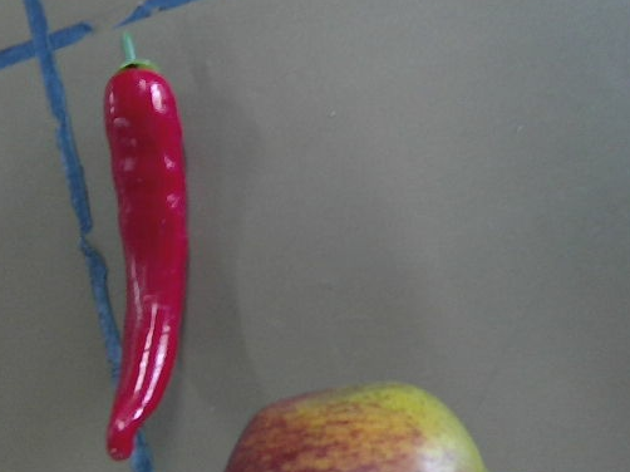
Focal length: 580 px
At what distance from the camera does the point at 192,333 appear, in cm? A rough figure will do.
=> 28 centimetres
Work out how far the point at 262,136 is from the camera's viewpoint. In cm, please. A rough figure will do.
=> 29 centimetres
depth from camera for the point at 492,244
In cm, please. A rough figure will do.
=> 27 centimetres
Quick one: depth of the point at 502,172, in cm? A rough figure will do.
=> 28 centimetres
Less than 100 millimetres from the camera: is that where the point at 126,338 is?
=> No
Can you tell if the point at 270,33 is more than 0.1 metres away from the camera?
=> Yes
